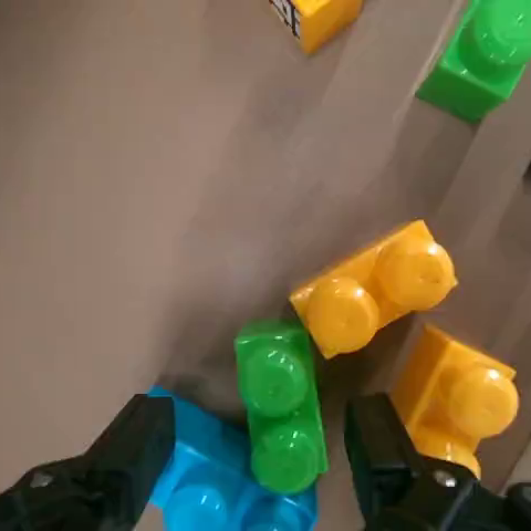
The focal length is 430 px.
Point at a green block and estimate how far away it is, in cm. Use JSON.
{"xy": [501, 33], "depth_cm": 14.7}
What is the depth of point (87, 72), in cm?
21.0
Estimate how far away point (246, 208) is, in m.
0.21
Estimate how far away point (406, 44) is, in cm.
20.2
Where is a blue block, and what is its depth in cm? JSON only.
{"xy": [206, 489], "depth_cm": 16.7}
